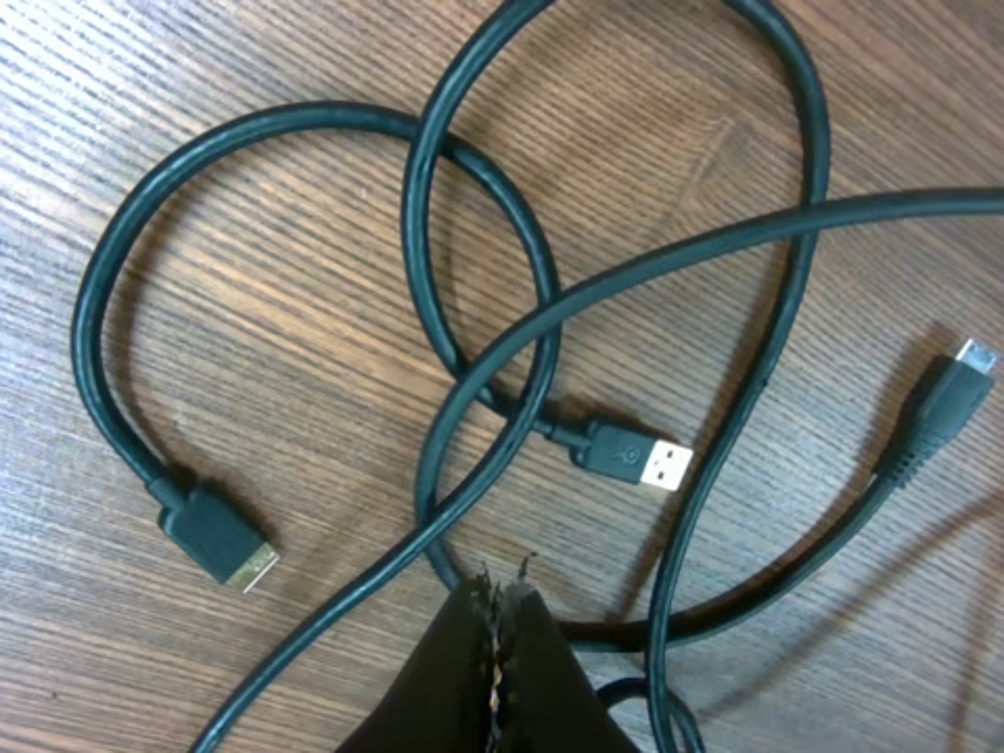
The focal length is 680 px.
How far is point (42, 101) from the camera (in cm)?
13.2
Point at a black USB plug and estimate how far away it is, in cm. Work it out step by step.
Position in the image: (201, 521)
Opposite edges: (187, 549), (231, 505)
Apparent span = √((231 - 187)² + (549 - 505)²) = 62 px
Real span ≈ 1.4 cm
Depth = focal length · real span / apparent span = 680 · 1.4 / 62 = 15.4 cm
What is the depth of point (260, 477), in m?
0.16
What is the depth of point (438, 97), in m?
0.13
